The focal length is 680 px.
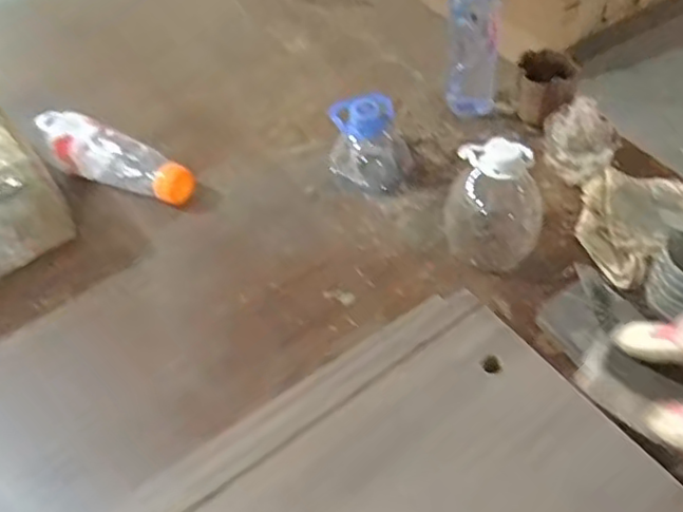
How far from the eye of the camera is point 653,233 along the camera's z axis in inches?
24.17

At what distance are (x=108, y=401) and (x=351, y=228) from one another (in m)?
0.269

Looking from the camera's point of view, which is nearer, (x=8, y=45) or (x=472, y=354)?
(x=472, y=354)

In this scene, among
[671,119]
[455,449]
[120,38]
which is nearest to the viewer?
[455,449]

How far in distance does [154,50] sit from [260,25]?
0.461ft

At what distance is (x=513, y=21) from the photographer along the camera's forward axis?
183.2 centimetres

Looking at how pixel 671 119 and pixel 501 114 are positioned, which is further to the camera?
pixel 671 119

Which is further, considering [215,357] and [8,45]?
[8,45]

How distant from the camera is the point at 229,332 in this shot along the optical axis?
0.630 m

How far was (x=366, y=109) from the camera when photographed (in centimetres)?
68.9

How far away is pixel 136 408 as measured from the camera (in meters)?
0.589

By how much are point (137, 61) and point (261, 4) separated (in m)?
0.199

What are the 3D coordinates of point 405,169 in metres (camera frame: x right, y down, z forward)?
(0.072, -0.096, 0.743)

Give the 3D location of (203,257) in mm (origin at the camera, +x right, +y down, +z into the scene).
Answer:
(-131, 1, 682)

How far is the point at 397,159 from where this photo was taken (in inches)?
28.86

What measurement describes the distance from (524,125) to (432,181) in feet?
0.456

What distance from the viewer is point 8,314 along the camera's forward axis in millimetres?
662

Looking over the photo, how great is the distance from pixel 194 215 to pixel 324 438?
0.368 meters

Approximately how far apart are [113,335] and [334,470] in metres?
0.314

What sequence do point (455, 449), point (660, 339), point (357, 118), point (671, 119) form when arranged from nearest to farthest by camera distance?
point (660, 339) → point (455, 449) → point (357, 118) → point (671, 119)

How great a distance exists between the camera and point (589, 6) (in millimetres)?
1939

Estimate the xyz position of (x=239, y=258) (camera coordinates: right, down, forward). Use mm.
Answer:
(-97, 2, 678)

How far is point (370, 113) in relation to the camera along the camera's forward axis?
0.690 m
